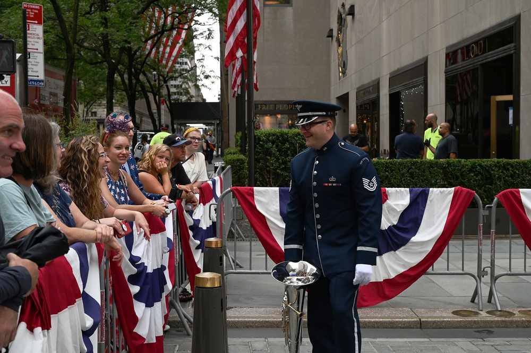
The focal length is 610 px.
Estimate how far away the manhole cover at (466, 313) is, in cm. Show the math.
Edge pixels: (451, 313), (480, 313)
Actual span ≈ 31.7 cm
Apparent span = 480 − 451 = 29 px
Distance = focal length × actual span / apparent span = 610 × 31.7 / 29 = 666.8 cm
